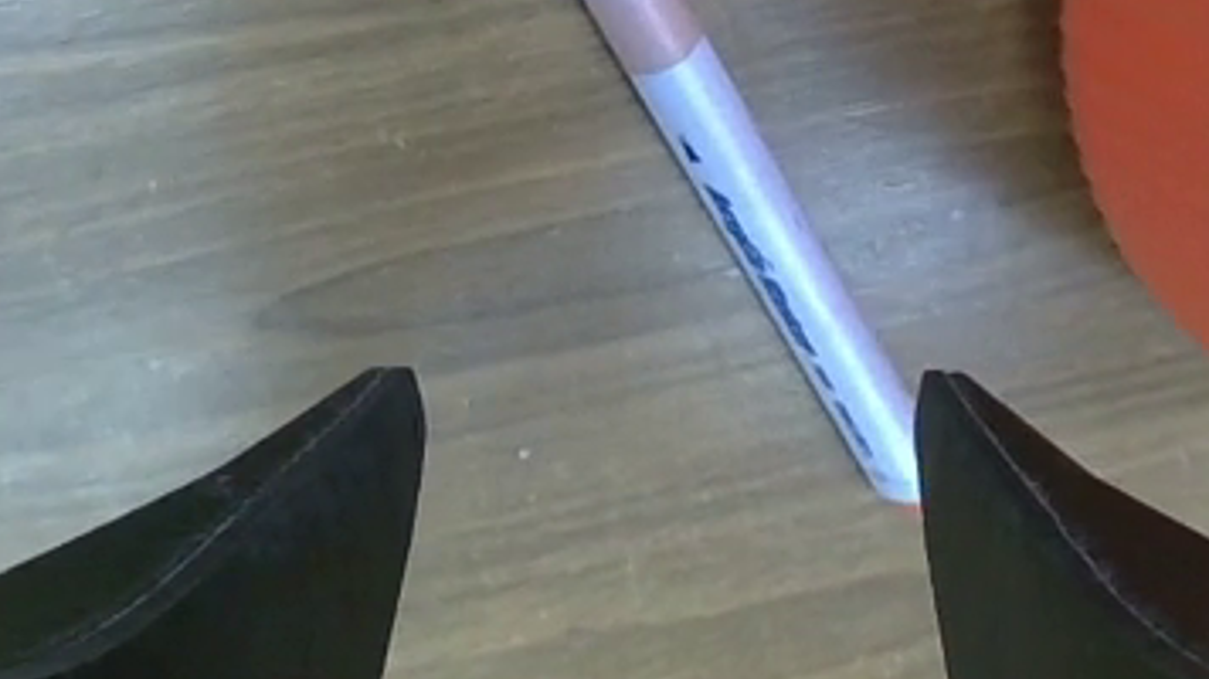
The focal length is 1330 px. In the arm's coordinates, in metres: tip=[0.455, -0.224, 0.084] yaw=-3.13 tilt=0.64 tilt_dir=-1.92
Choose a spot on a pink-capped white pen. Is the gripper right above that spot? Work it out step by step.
Pink-capped white pen: pixel (731, 205)
Where the gripper would land: (579, 251)
Offset right in the image ~ 0.021 m
Offset up in the image ~ 0.008 m
Image right, in the arm's axes = (cos(yaw), sin(yaw)) = (cos(-3.13), sin(-3.13)) = (-1.000, -0.012)
Image up, in the arm's axes = (-sin(yaw), cos(yaw)) = (0.012, -1.000)
Move = offset right * image right + offset up * image up = 0.021 * (-1.000, -0.012) + 0.008 * (0.012, -1.000) = (-0.021, -0.008) m
Target = tip + move = (0.455, -0.224) + (-0.021, -0.008) = (0.434, -0.232) m
Length of the move = sqrt((-0.021)**2 + (-0.008)**2) = 0.022 m
Lined up (within 0.02 m)? 0.022 >= 0.02, so no
